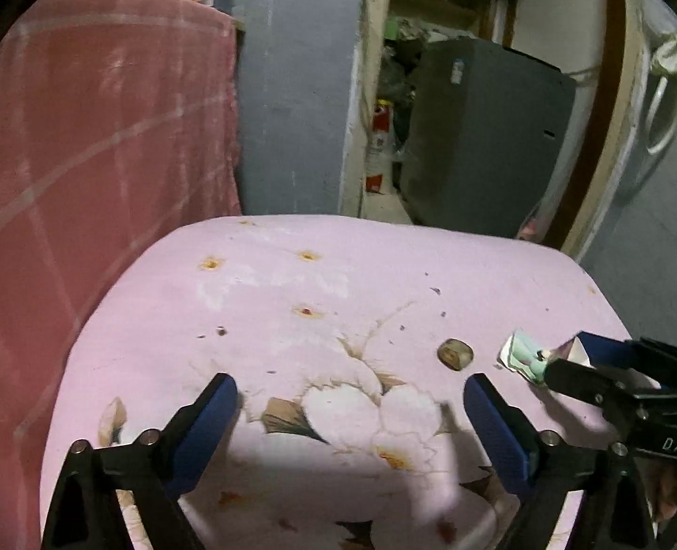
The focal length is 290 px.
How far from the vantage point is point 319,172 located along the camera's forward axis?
1.865 ft

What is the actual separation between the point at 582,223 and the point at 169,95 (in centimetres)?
99.7

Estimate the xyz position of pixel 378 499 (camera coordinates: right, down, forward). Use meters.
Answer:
(0.015, 0.087, 0.086)

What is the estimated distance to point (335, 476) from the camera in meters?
0.095

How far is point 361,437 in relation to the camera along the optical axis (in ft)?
0.362

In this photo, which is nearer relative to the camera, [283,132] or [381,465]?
[381,465]

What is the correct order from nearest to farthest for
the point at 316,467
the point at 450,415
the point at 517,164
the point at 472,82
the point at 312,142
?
the point at 316,467 → the point at 450,415 → the point at 312,142 → the point at 472,82 → the point at 517,164

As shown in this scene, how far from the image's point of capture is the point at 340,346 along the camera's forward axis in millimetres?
154

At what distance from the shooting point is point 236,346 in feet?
0.465

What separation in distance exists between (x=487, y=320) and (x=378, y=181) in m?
1.403

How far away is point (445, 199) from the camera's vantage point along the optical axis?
3.260ft

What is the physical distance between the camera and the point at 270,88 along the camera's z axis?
44.4 centimetres

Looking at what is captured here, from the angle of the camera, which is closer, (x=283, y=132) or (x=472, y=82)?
(x=283, y=132)

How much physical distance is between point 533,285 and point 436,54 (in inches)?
44.68

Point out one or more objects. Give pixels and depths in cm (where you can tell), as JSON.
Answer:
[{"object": "pink checked cloth", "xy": [88, 144]}, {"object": "grey cabinet", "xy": [483, 129], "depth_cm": 80.4}, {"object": "wrapper", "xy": [524, 360], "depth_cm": 14.9}]

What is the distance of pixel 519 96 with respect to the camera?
0.708m

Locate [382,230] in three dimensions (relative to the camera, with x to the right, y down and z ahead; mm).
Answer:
(39, -40, 250)

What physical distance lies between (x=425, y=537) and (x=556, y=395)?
0.384ft
